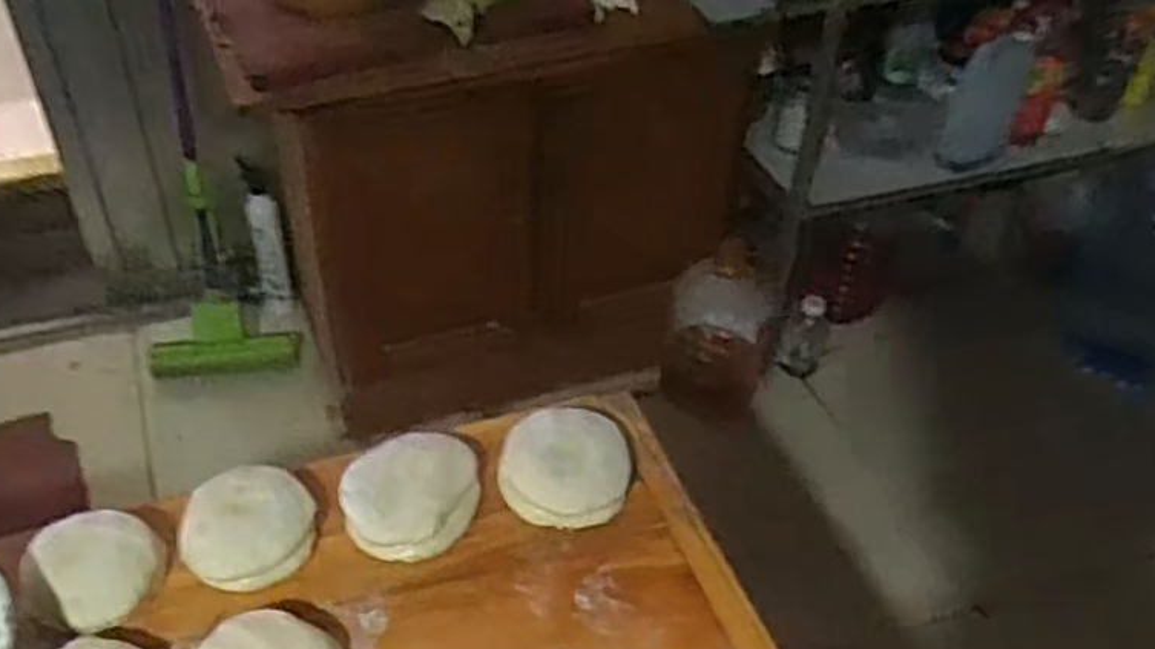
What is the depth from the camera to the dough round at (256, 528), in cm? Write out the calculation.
Edge pixels: (177, 530), (317, 530)
Real size across the line of sight ≈ 10.0 cm
Size in pixels = 317 − 177 = 140 px
Focal length ≈ 1080 px
Depth = focal length × real size ÷ size in pixels = 1080 × 10.0 ÷ 140 = 77.1 cm
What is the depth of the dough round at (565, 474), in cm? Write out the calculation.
Edge pixels: (496, 467), (634, 467)
Real size across the line of sight ≈ 10.1 cm
Size in pixels = 634 − 496 = 138 px
Depth = focal length × real size ÷ size in pixels = 1080 × 10.1 ÷ 138 = 79.0 cm
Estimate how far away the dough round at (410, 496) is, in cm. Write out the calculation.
Edge pixels: (338, 496), (481, 496)
Real size across the line of sight ≈ 10.4 cm
Size in pixels = 481 − 338 = 143 px
Depth = focal length × real size ÷ size in pixels = 1080 × 10.4 ÷ 143 = 78.5 cm
